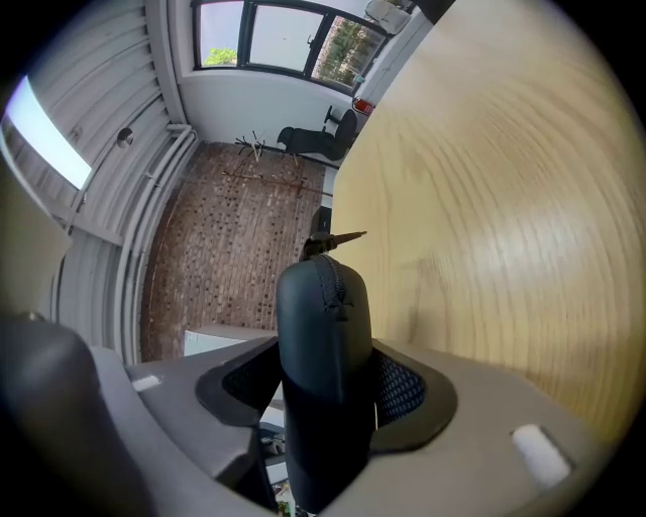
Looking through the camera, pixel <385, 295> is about 0.6 ft away.
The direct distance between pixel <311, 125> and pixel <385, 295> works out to 7.8 ft.
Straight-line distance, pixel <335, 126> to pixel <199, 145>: 7.2 ft.
